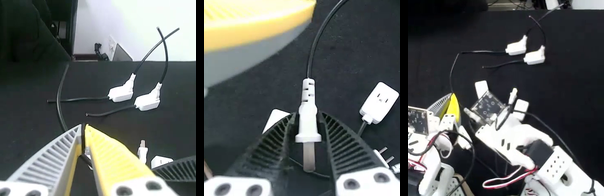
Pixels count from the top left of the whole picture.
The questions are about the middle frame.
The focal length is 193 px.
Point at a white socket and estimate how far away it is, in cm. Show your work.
Pixel: (379, 101)
Opposite edges: (367, 98), (388, 112)
Apparent span = sqrt((388 - 367)^2 + (112 - 98)^2) = 25 px
Physical span: about 3.0 cm
Depth = focal length * physical span / apparent span = 193 * 3.0 / 25 = 23.2 cm
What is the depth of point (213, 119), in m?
0.238
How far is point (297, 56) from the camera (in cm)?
28.8
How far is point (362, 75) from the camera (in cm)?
28.1
